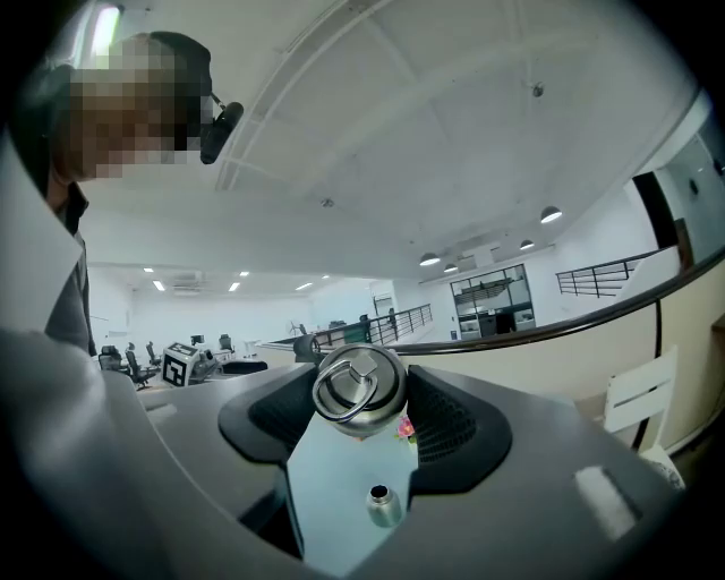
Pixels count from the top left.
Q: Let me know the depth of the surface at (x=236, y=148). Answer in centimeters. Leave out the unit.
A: 144.2
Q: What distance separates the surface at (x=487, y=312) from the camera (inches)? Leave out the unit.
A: 229.9
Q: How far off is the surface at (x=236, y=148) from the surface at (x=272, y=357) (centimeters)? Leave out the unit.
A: 264.8
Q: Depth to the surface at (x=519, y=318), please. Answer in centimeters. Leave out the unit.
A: 484.6
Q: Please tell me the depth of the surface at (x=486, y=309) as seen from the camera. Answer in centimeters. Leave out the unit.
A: 588.6
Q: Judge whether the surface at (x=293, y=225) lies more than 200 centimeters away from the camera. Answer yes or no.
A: yes
